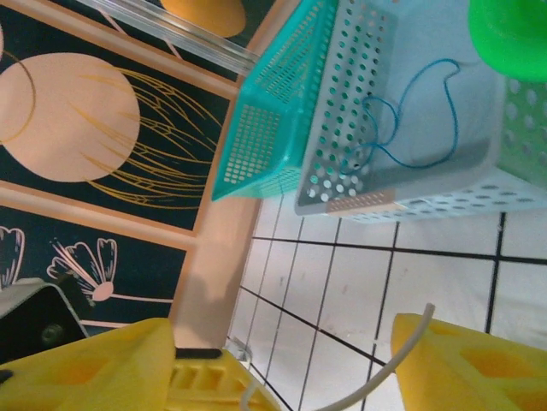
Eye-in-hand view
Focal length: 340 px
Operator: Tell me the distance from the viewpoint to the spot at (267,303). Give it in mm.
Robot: I'd estimate 540 millimeters.
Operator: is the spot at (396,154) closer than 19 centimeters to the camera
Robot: no
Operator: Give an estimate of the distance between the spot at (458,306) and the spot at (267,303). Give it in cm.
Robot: Estimated: 34.1 centimeters.
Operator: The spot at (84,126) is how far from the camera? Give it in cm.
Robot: Roughly 65.5 centimeters.
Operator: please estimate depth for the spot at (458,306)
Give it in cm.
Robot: 24.1 centimeters, roughly.
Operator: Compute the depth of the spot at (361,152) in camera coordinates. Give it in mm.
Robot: 375 millimeters or so.
